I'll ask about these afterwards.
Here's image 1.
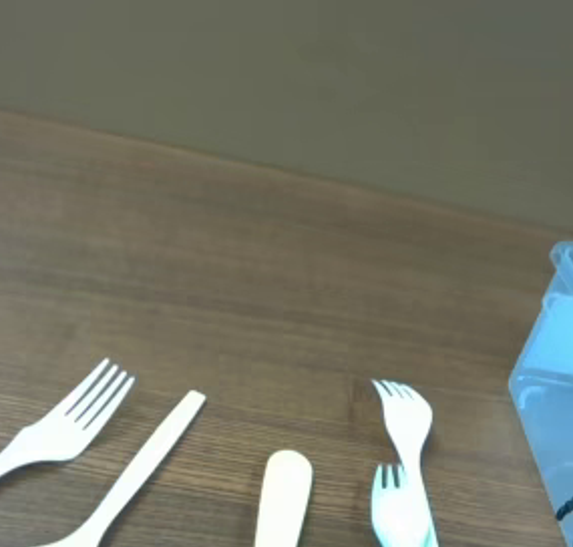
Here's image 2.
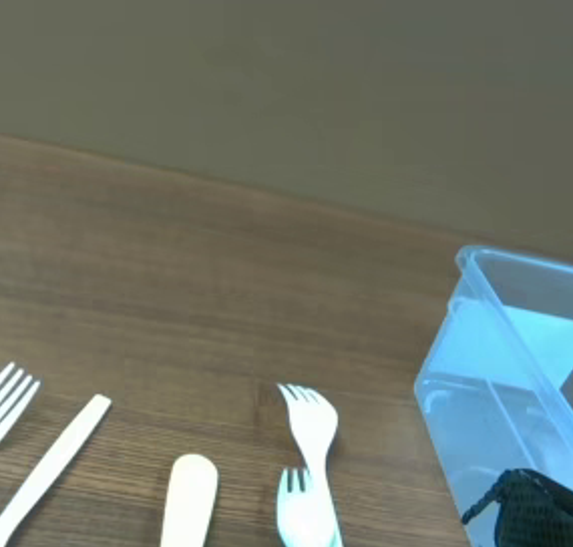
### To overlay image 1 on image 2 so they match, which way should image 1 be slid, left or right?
left

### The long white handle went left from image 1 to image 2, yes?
yes

